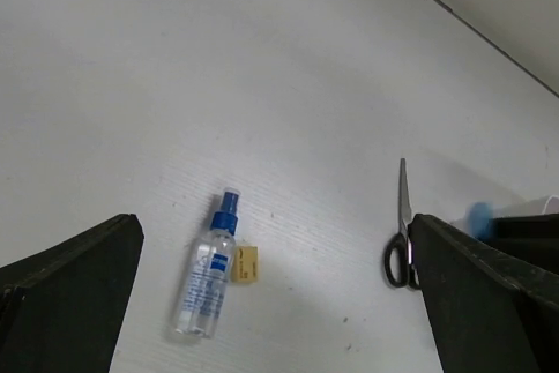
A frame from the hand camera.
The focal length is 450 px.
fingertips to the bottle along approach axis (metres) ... 0.085
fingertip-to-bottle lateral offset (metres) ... left 0.066
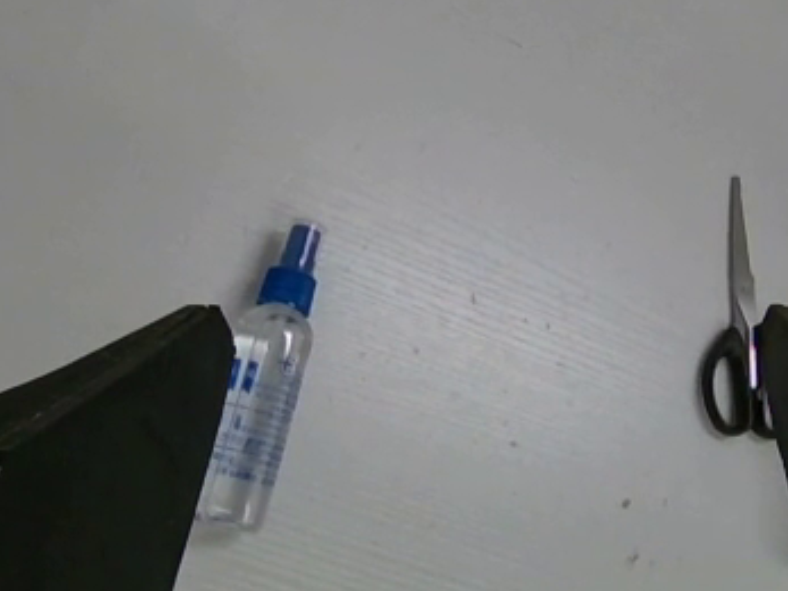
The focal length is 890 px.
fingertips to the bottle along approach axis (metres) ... 0.091
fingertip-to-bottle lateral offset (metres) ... left 0.105
